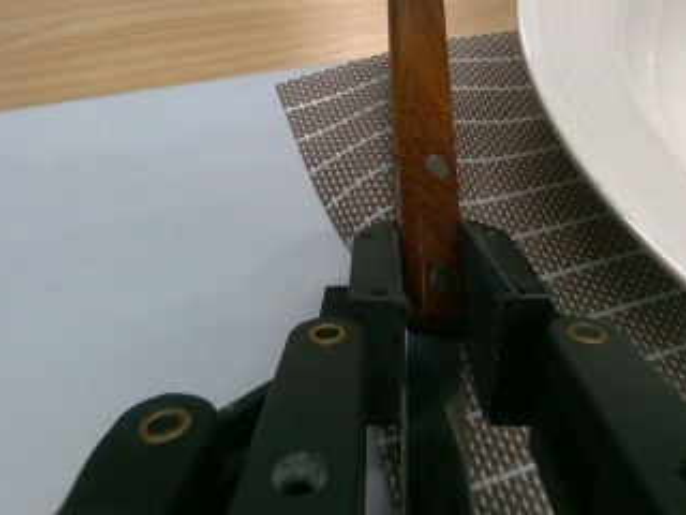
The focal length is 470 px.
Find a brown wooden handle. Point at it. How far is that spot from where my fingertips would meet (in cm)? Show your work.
Where the fingertips would meet: pixel (420, 266), depth ~ 11.2 cm
Brown wooden handle: pixel (421, 93), depth ~ 11.2 cm
Ahead = object depth - fingertip depth = 11.2 - 11.2 = 0.0 cm
Right of the fingertips ~ 0.0 cm
Down from the fingertips ~ -4.2 cm
Total distance = sqrt(ahead**2 + right**2 + down**2) = sqrt(0.0**2 + 0.0**2 + (-4.2)**2) = 4.2 cm
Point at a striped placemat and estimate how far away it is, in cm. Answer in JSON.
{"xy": [528, 196], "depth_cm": 12.9}
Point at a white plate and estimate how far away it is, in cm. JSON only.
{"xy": [684, 84], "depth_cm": 13.9}
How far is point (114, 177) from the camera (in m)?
0.129
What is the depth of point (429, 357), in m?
0.090
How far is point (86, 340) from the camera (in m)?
0.106
